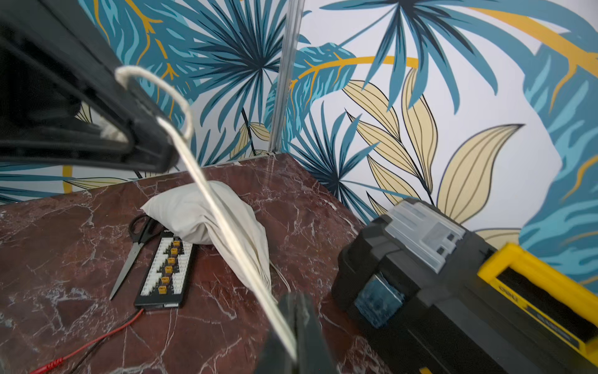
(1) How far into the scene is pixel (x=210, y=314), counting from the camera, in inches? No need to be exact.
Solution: 14
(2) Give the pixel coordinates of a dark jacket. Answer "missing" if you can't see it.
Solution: missing
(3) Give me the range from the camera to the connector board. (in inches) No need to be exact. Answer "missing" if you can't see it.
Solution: 14
